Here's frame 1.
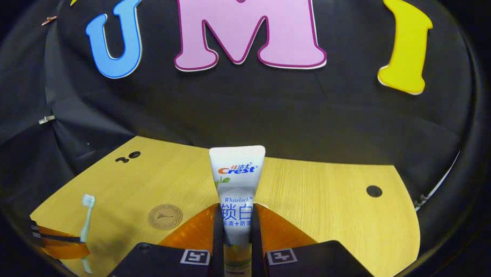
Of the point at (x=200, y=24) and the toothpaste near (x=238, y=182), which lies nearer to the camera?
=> the toothpaste near (x=238, y=182)
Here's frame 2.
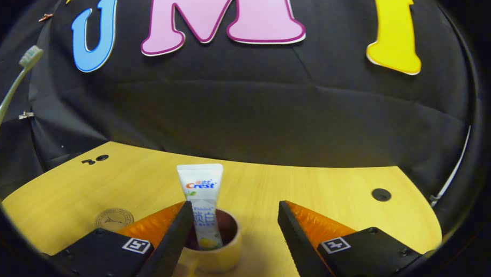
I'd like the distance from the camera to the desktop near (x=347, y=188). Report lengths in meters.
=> 0.317 metres
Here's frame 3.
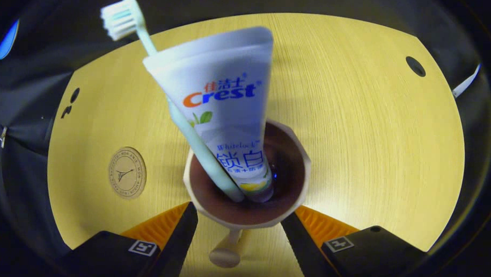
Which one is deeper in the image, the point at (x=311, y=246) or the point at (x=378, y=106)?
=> the point at (x=378, y=106)
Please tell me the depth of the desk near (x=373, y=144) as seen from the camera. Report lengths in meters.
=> 0.177 metres
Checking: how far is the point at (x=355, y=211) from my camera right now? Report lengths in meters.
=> 0.162 metres
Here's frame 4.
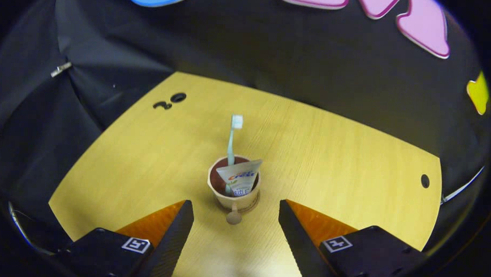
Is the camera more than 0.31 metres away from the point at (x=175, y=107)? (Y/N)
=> Y
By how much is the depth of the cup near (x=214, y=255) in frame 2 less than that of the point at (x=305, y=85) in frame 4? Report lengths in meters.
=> 0.284 metres
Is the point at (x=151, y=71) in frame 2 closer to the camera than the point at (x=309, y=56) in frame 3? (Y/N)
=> N
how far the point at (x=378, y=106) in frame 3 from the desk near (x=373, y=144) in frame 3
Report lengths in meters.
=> 0.063 metres
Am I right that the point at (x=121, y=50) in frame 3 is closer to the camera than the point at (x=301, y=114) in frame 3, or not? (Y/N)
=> N
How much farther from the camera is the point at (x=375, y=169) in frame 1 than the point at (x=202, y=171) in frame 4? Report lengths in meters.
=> 0.080 metres
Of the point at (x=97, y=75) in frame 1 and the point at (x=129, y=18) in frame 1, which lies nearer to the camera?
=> the point at (x=129, y=18) in frame 1
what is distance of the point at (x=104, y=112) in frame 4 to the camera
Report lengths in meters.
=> 0.630 metres
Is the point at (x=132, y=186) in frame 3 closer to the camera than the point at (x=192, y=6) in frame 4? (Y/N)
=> Y
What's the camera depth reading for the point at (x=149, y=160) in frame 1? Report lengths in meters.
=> 0.572 metres
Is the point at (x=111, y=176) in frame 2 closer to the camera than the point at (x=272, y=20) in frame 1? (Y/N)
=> N
